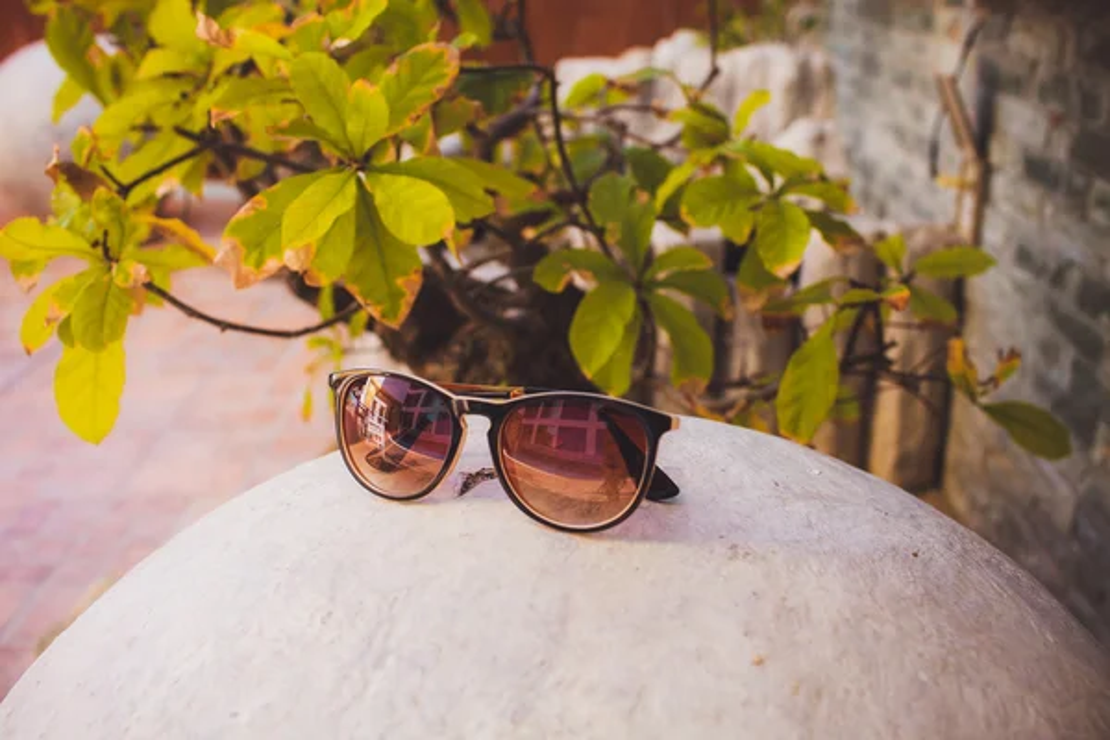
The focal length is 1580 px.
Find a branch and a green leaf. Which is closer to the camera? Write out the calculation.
Branch: pixel (246, 326), depth ≈ 87.4 cm
Green leaf: pixel (382, 267), depth ≈ 70.5 cm
Depths: 70.5 < 87.4
Answer: green leaf
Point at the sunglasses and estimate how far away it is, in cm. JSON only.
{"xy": [524, 437], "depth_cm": 64.1}
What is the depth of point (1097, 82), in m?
1.078
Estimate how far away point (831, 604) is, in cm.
58.0
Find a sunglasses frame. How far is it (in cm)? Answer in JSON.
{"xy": [498, 413], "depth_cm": 64.4}
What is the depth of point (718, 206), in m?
0.837
